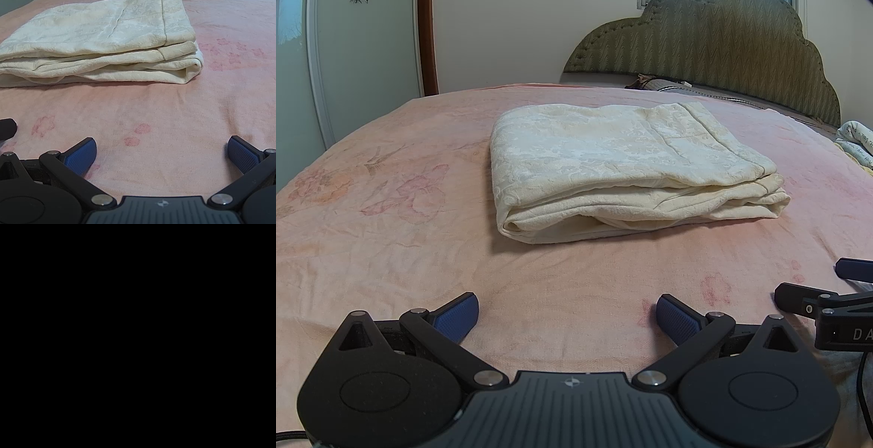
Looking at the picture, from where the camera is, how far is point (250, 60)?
0.21 meters

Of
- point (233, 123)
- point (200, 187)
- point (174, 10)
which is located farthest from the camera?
point (174, 10)

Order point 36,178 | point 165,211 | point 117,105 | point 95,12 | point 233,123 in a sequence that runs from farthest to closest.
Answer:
point 95,12, point 117,105, point 233,123, point 36,178, point 165,211

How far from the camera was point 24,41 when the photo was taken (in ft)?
0.74

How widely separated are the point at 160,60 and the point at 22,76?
15.5 centimetres

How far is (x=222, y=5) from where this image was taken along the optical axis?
0.39 m

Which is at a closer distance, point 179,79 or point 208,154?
point 208,154

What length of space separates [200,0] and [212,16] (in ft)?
0.42

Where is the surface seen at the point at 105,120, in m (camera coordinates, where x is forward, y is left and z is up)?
(0.176, 0.028, -0.008)

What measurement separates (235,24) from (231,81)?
175mm

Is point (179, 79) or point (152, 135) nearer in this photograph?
point (152, 135)

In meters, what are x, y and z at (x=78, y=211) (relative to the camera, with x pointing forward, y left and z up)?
(0.055, 0.019, -0.030)

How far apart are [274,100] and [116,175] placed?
0.510 ft

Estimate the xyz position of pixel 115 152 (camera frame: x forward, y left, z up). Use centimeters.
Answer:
(15.1, 1.7, -3.0)

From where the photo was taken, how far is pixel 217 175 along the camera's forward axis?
0.412 ft

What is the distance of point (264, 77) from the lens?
190 mm

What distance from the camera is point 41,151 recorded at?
0.16m

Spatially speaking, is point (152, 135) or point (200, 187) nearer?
point (200, 187)

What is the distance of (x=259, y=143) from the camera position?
135 mm

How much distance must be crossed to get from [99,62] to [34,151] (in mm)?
105

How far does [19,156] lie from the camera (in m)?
0.15

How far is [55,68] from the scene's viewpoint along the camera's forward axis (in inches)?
7.90

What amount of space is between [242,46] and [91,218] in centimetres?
27.1
